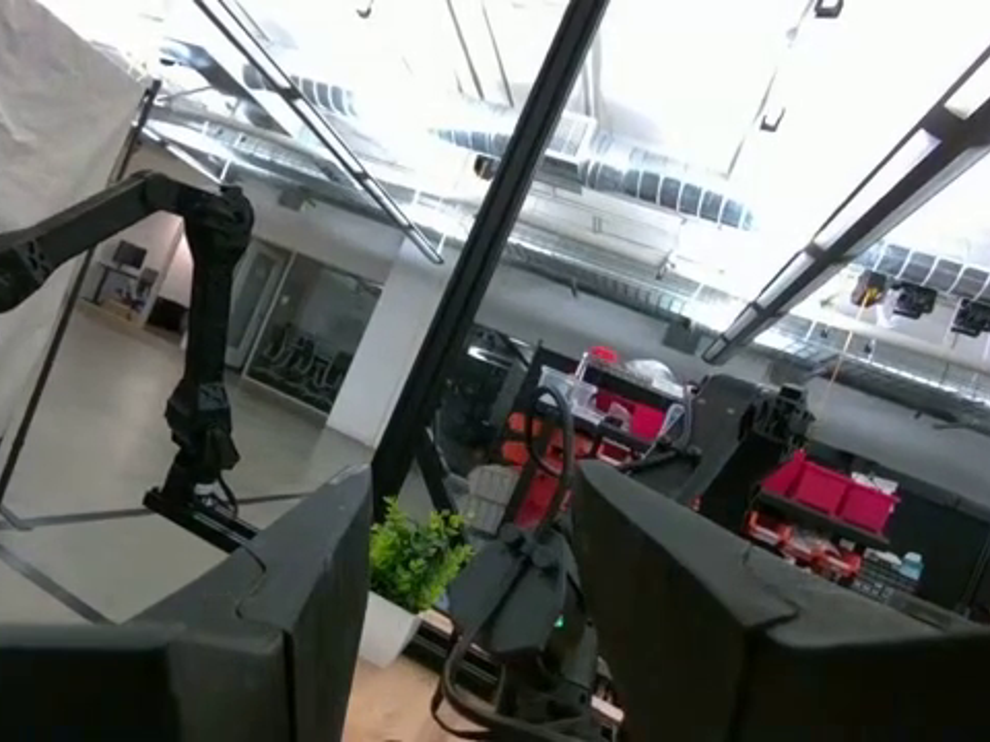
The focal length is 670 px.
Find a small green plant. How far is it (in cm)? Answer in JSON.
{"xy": [419, 557], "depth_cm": 67.1}
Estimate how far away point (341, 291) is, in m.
4.912
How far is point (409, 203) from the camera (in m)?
4.879
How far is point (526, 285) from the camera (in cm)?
473.9
